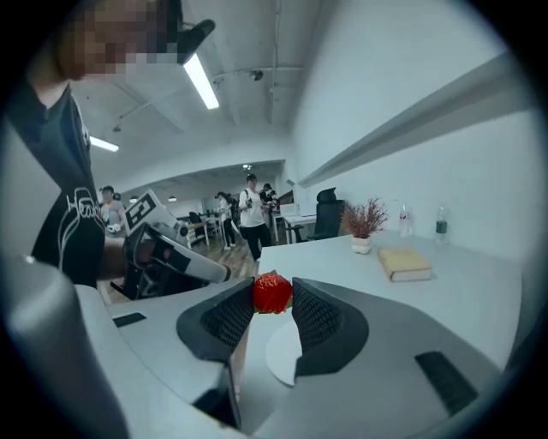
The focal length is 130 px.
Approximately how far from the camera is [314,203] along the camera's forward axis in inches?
87.82

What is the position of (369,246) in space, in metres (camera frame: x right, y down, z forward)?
(0.472, 0.143, 0.552)

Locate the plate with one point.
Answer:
(280,359)

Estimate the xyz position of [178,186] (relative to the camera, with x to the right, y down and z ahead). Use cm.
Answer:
(-378.9, -123.1, 435.8)

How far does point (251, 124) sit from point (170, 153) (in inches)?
89.43

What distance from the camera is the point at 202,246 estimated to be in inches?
143.10

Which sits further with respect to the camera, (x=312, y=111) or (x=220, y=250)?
(x=220, y=250)

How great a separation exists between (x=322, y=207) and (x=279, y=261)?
1.17 meters

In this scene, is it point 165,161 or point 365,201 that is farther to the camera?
point 165,161

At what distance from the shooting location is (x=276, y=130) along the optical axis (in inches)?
112.56

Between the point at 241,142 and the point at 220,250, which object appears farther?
the point at 220,250

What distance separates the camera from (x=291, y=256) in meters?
0.67

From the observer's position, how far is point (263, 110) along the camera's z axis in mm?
2458

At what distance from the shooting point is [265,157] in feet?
9.58

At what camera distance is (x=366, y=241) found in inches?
21.52

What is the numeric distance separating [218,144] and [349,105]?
2958 mm

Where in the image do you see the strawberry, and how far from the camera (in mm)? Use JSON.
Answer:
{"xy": [272, 293], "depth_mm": 101}

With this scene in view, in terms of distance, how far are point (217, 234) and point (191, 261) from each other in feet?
17.46

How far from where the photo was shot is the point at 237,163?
2.89 metres
